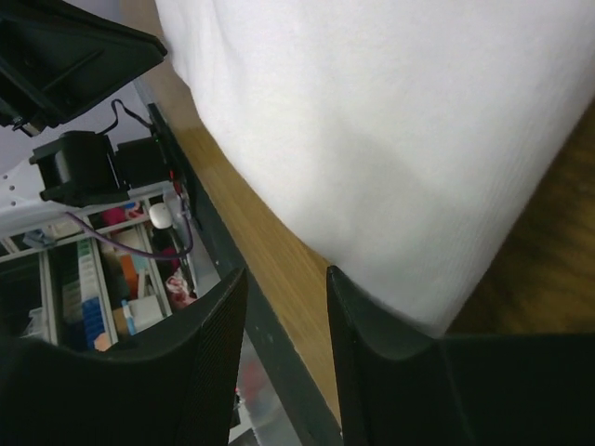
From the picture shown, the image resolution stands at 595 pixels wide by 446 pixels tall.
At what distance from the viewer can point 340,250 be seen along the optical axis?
0.129m

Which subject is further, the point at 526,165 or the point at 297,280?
the point at 297,280

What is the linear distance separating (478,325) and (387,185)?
0.138 feet

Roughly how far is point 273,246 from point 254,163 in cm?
8.0

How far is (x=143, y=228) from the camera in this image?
285.7 centimetres

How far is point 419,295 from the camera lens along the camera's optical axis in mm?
102

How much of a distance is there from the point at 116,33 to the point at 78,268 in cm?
283.4

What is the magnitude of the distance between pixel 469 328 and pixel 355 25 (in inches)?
3.17

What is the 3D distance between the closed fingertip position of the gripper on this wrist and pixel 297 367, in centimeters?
14.2

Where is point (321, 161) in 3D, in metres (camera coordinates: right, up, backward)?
(0.007, 0.020, -0.117)

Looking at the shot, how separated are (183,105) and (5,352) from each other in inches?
13.16

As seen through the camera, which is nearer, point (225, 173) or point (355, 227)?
point (355, 227)

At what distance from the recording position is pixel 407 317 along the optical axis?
0.111 meters

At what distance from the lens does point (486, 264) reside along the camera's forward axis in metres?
0.081

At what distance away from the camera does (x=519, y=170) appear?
0.065 meters

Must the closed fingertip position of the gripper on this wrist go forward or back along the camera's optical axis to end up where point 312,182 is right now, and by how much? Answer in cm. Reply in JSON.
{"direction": "back", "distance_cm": 2.5}

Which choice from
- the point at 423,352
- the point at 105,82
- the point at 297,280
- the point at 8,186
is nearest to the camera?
the point at 423,352

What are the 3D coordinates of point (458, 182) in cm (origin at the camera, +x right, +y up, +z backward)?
(3.2, 0.9, -7.4)

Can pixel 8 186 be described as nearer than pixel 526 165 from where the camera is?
No

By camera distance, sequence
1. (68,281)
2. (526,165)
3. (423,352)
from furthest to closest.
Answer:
(68,281) > (526,165) > (423,352)

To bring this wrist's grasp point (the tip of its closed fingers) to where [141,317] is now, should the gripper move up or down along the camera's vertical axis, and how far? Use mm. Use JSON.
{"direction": "down", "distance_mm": 550}

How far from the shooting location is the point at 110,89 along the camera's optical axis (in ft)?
0.803

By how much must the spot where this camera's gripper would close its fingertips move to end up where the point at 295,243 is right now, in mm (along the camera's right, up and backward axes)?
(4, 10, -41)

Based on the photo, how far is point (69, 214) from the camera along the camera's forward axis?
18.86 inches

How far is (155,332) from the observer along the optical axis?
0.277 ft

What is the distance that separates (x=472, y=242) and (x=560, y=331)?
0.077 feet

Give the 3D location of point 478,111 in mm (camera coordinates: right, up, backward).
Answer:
(32, 21, -65)
